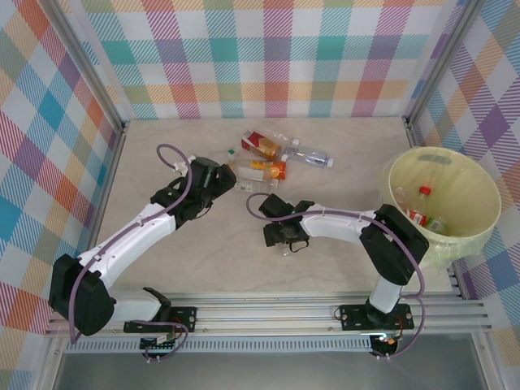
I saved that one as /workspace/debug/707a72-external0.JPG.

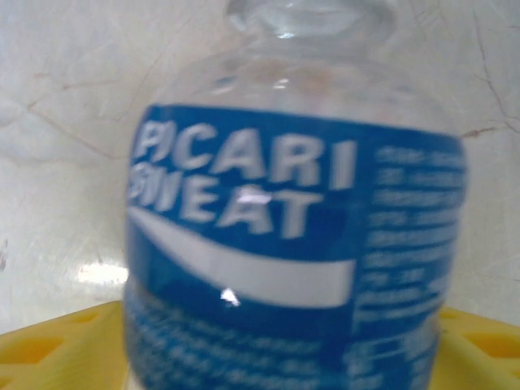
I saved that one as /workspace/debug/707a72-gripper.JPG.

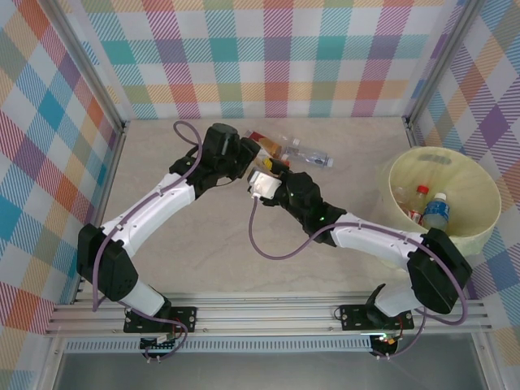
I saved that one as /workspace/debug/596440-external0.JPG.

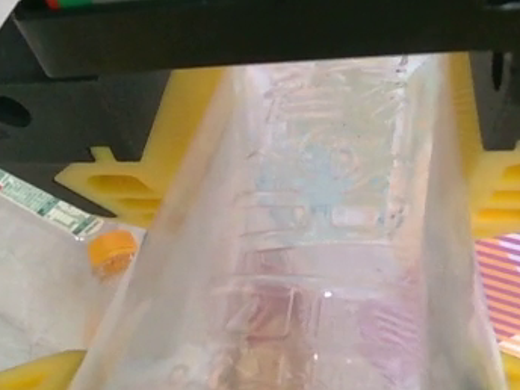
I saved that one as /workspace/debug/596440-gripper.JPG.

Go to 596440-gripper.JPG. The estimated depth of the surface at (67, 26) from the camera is 6.1 cm.
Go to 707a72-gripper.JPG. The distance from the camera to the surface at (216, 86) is 9.1 cm.
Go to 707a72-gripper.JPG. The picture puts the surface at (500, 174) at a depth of 9.7 cm.
